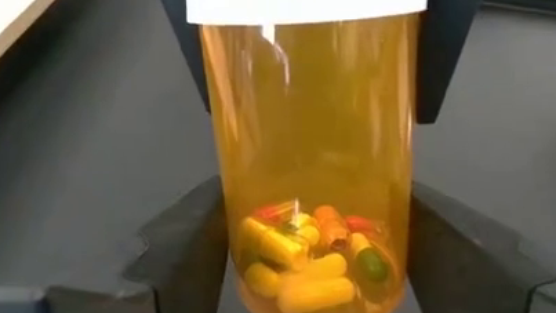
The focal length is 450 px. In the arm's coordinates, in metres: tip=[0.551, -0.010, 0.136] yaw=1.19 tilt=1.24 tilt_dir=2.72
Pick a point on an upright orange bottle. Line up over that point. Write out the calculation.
Upright orange bottle: pixel (319, 163)
Where the gripper would land: (314, 194)
Gap right in the picture: about -0.005 m
Gap up in the picture: about -0.017 m (as if seen from straight overhead; perspective puts the point's pixel above the landing spot)
Picture right, in the arm's axes = (cos(yaw), sin(yaw)) = (cos(1.19), sin(1.19)) = (0.372, 0.928)
Picture up, in the arm's axes = (-sin(yaw), cos(yaw)) = (-0.928, 0.372)
Move = gap right * picture right + gap up * picture up = -0.005 * (0.372, 0.928) + (-0.017) * (-0.928, 0.372) = (0.014, -0.011) m
Target = tip + move = (0.551, -0.010) + (0.014, -0.011) = (0.565, -0.021) m
Length of the move = sqrt(0.014^2 + (-0.011)^2) = 0.018 m
Lined up before moving (within 0.02 m)? 0.018 < 0.02, so yes
